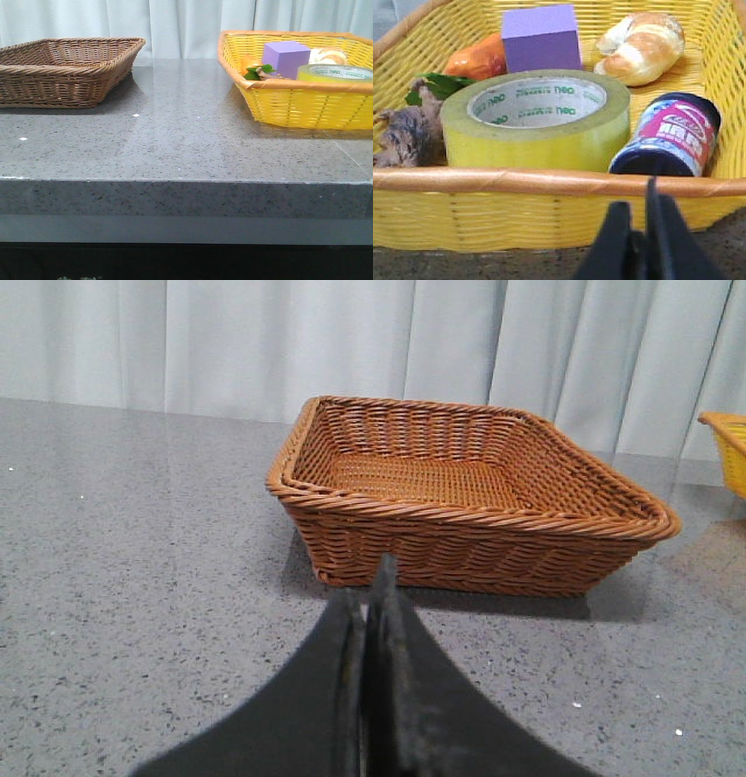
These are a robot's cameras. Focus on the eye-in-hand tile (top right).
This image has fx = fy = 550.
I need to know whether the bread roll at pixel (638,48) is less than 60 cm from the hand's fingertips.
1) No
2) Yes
2
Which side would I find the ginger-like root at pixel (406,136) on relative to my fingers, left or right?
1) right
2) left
2
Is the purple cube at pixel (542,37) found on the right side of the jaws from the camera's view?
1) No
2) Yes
1
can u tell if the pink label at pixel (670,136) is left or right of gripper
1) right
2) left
1
